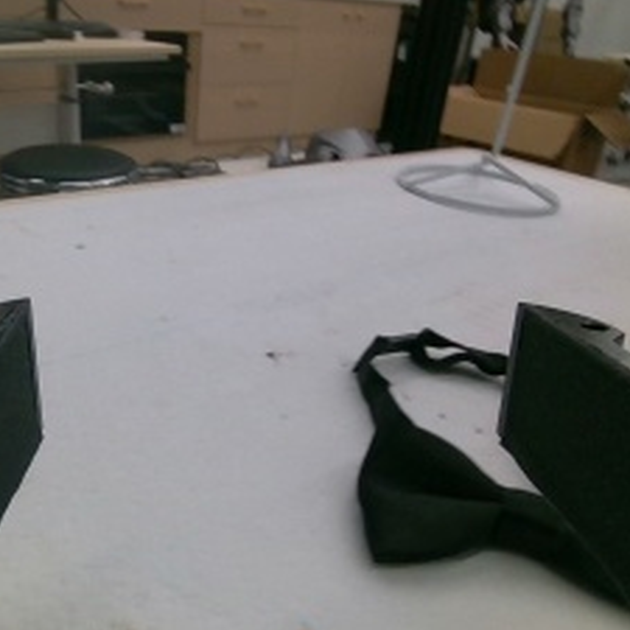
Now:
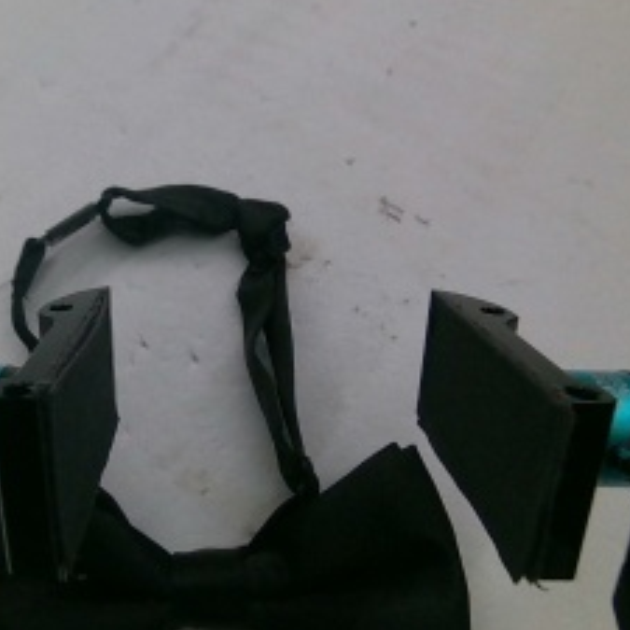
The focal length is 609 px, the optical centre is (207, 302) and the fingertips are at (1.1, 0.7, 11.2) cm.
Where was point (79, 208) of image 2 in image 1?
[399, 340]
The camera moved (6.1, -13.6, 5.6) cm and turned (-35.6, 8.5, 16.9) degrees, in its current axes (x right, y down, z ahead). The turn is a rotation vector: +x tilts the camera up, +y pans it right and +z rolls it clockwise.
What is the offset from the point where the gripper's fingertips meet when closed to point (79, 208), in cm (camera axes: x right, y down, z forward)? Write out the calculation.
Same point in image 1: (399, 340)
Lens distortion: small
Corrected for the turn = (399, 340) rotated by (35.6, -8.5, -16.9) degrees = (270, -126)
Shift in y = -126 - 208 = -334 px
Pixels from centre = -126 - 302 = -428 px
Depth = (focal length * move down - pixels from centre * move ahead) / shift = (609 * (-13.6) - (-428) * 5.6) / (-334) = (-8282.4 - (-2396.8)) / (-334) = -5885.6 / (-334) = 17.6 cm
Right of the camera = (x - centre x) * depth / focal length = (79 - 207) * 17.6 / 609 = -3.7 cm
Down from the camera = (y - centre y) * depth / focal length = (208 - 302) * 17.6 / 609 = -2.7 cm
Offset = (right, down, depth) - fingertips = (-3.7, -2.7, 17.6) - (1.1, 0.7, 11.2) = (-4.8, -3.4, 6.4) cm
If I closed now, would that point be between the fingertips? no
